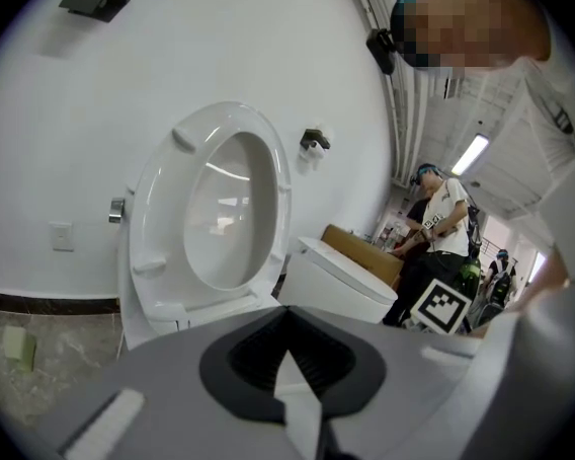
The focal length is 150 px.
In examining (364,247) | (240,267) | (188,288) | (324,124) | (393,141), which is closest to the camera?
(188,288)

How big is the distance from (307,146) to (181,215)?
31.58 inches

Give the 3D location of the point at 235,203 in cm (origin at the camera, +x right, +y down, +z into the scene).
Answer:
(-11.9, -6.2, 33.5)

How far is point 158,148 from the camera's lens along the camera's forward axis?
156mm

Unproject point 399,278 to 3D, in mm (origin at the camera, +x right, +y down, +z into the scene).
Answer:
(953, 401, 1103)

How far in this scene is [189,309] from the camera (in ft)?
0.78

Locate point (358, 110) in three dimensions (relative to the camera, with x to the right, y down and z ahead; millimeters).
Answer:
(632, -1050, 1091)

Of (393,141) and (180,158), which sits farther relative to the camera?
(393,141)

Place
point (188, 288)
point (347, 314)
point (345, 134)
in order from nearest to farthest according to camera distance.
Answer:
point (188, 288) → point (347, 314) → point (345, 134)

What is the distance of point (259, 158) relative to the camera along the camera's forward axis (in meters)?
0.33

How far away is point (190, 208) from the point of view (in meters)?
0.25

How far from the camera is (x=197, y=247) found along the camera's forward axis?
0.917 feet

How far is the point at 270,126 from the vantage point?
318mm

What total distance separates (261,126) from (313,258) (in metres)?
0.72

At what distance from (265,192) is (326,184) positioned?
37.73 inches

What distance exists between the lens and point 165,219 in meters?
0.18

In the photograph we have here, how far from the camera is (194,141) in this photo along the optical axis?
0.19 m

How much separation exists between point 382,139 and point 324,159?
153.7 centimetres

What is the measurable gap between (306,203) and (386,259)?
86.0 centimetres

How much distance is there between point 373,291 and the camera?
2.198 ft

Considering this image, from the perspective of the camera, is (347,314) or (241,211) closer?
(241,211)

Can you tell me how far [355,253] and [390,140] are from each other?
87.72 inches

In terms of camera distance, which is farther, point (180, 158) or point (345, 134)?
point (345, 134)
